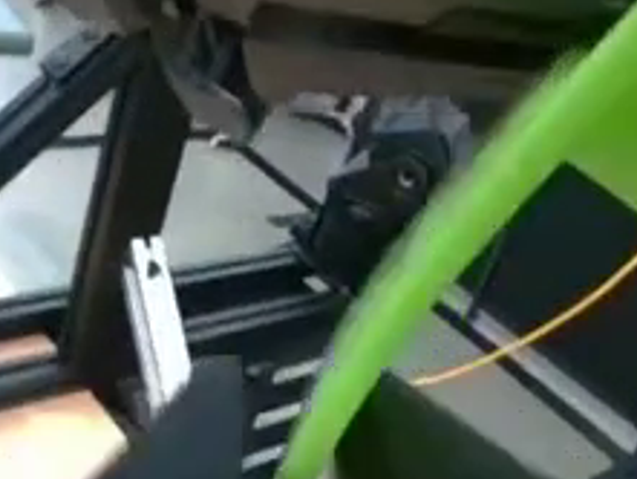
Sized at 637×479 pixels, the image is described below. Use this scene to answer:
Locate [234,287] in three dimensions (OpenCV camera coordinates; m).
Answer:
(-0.060, 0.033, 0.648)

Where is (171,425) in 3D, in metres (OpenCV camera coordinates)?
(-0.014, 0.017, 0.084)

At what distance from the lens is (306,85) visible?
0.124 metres

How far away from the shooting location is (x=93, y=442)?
1.655 feet

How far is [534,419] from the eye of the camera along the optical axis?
6.962 feet

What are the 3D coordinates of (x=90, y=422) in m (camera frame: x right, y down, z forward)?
(-0.130, 0.104, 0.517)

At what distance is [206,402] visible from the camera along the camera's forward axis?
9.1 centimetres

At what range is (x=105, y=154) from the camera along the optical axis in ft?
1.625

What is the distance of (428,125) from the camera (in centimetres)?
68.4

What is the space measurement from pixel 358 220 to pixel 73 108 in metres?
0.298

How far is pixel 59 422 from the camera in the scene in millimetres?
508

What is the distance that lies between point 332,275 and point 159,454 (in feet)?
2.077

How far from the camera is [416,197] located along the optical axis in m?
0.679

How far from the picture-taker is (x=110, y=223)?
0.511m
